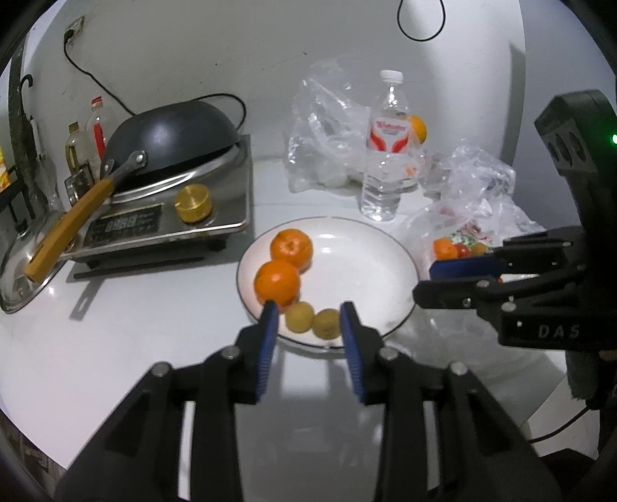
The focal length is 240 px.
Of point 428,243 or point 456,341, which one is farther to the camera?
point 428,243

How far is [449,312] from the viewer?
20.8cm

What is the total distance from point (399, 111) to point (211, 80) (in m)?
0.482

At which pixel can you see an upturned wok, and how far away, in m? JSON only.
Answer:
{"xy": [170, 135], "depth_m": 0.292}

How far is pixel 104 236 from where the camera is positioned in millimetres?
209

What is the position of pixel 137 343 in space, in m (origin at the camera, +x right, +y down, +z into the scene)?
(-0.170, 0.094, 0.179)

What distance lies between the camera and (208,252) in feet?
0.950

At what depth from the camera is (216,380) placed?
2.44 inches

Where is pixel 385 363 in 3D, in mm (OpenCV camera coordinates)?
(27, 39, 70)

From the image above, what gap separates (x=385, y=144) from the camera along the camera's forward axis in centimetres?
28.1

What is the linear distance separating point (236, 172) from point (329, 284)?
19.4 centimetres

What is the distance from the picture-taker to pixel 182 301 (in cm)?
22.6

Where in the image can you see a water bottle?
(388,155)

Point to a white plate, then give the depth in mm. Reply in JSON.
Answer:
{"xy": [366, 263], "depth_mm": 264}

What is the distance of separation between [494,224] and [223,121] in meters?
0.511

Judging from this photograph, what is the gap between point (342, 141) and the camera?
34.7 cm

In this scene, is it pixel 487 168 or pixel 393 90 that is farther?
pixel 487 168

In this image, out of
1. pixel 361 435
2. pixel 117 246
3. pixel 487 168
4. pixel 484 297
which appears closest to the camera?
pixel 484 297

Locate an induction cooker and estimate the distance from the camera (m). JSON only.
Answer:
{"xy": [170, 220], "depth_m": 0.225}

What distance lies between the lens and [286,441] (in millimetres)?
125

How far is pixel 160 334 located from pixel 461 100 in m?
0.960
